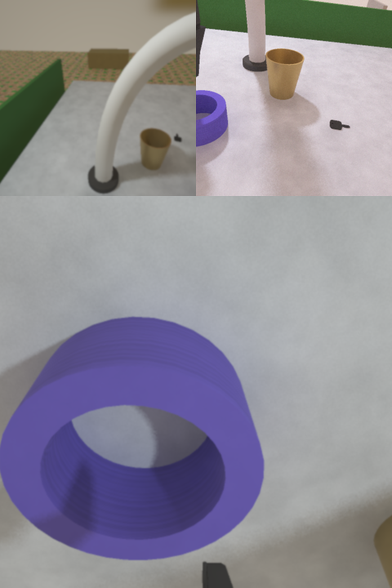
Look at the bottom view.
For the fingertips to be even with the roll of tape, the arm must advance 7.1 centimeters.
